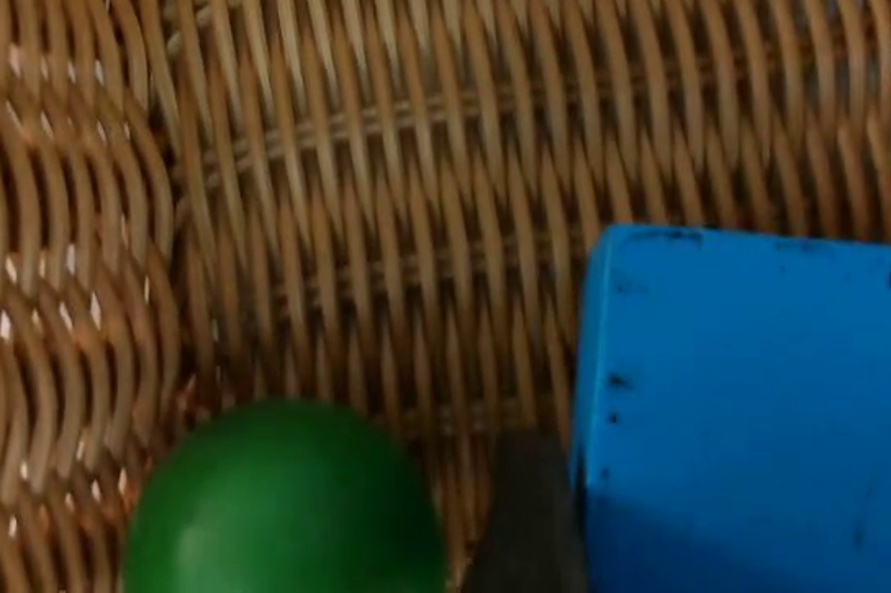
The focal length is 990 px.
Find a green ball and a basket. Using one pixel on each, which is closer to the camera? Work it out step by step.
Green ball: pixel (287, 495), depth ≈ 12.0 cm
Basket: pixel (272, 102), depth ≈ 16.6 cm
Depths: 12.0 < 16.6
Answer: green ball
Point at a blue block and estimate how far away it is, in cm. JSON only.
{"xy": [750, 457], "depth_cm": 10.5}
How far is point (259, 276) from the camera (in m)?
0.17
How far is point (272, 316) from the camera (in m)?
0.17
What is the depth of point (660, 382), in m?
0.11
